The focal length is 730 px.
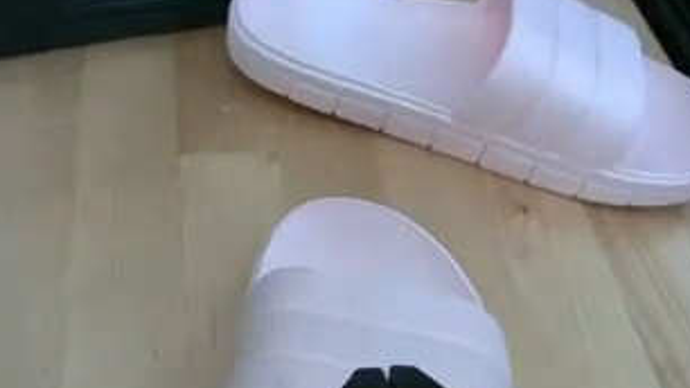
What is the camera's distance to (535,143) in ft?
1.126

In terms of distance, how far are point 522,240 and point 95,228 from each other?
7.52 inches

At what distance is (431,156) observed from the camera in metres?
0.368

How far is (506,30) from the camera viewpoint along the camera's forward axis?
349mm

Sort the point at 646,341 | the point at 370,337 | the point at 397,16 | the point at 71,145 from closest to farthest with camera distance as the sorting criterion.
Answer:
the point at 370,337 < the point at 646,341 < the point at 71,145 < the point at 397,16

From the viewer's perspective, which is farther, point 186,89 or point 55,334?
point 186,89

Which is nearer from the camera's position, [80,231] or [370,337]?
[370,337]

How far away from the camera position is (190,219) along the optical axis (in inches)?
12.75

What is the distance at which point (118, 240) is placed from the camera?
312 millimetres

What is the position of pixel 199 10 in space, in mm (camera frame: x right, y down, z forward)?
(-78, -96, 396)

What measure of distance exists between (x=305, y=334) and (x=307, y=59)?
170 millimetres

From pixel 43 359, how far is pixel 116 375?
29 millimetres

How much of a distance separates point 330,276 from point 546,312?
11.0cm

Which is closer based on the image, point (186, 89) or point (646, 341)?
point (646, 341)

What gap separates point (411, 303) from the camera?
0.824 ft

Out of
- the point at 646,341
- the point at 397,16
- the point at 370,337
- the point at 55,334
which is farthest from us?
the point at 397,16

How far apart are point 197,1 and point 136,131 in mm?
83

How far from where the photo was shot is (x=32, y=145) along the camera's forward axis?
341mm

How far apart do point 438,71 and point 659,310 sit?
5.94 inches

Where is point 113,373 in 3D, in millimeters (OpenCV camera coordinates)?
(-89, 69, 271)

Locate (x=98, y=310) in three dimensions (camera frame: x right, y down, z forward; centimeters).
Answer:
(-10.0, 4.7, 28.8)

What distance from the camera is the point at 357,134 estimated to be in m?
0.371

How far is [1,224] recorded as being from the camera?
1.015ft
